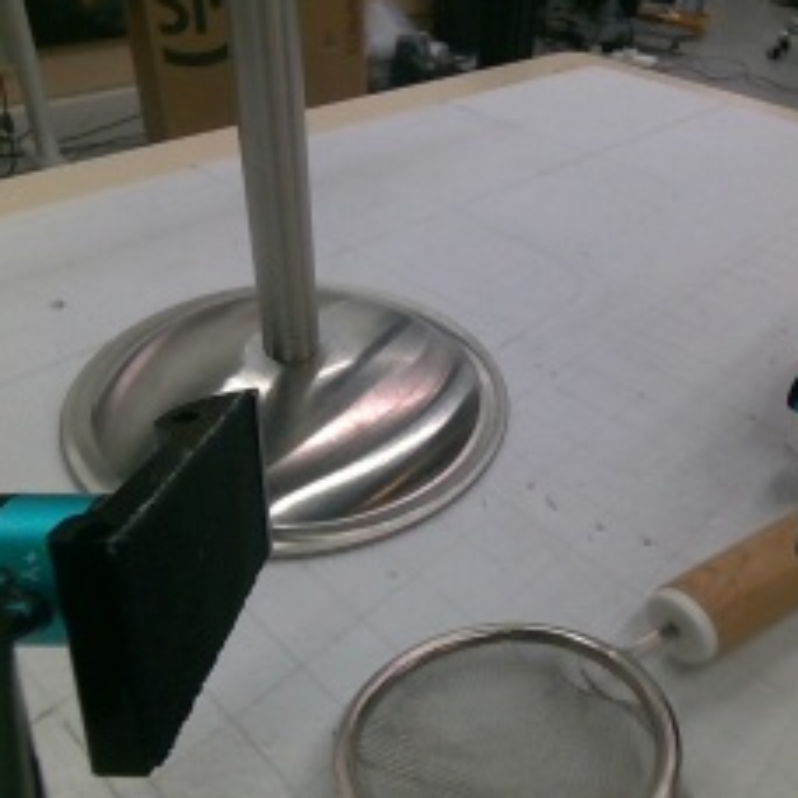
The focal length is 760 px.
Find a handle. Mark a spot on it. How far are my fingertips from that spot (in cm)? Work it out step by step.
Where the fingertips would meet: pixel (527, 449), depth ≈ 11.4 cm
Handle: pixel (743, 589), depth ≈ 19.1 cm
Forward = object depth - fingertip depth = 19.1 - 11.4 = 7.7 cm
Right of the fingertips ≈ 6.1 cm
Down from the fingertips ≈ 4.1 cm
Distance = √(forward² + right² + down²) = √(7.7² + 6.1² + 4.1²) = 10.6 cm
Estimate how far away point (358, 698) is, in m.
0.18
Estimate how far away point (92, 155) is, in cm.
196.3
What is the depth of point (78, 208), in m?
0.37
